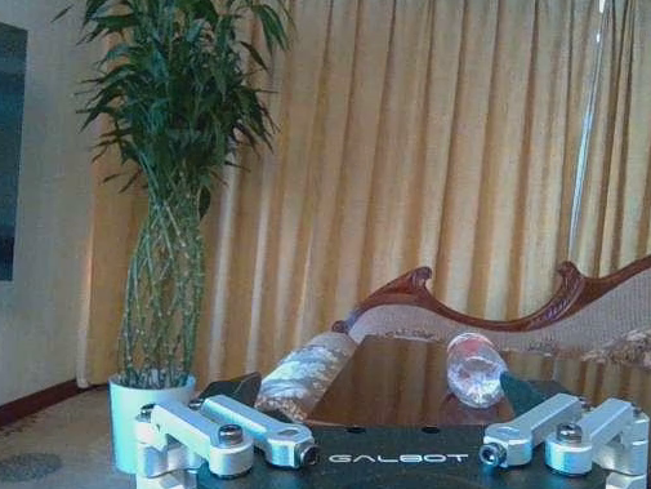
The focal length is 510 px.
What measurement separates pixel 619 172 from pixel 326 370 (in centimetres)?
185.7

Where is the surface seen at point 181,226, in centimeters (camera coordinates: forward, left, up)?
(204.3, 56.7, 7.0)

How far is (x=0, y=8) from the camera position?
7.101ft

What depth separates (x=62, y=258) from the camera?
8.607 ft

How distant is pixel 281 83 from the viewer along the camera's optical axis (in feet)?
8.786

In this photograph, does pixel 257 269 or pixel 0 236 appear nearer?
pixel 0 236

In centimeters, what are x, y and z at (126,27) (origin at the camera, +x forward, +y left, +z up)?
(197.7, 74.3, 81.3)

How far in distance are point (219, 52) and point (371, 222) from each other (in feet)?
3.472

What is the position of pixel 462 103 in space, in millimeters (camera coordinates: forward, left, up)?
(2515, -681, 699)

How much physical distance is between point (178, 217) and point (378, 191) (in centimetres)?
101.8

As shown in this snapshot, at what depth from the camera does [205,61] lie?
1.993m

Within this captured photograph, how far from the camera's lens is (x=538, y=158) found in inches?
96.00

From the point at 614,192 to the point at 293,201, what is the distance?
1.593 meters

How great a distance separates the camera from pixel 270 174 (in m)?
2.684

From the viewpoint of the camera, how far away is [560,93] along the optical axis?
2.429m

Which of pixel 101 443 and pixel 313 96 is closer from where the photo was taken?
pixel 101 443

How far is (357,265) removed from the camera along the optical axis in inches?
102.46

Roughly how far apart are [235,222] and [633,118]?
6.741 ft

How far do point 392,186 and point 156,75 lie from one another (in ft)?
3.947

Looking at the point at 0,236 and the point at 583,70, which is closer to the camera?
the point at 0,236

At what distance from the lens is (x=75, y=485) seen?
6.095 ft
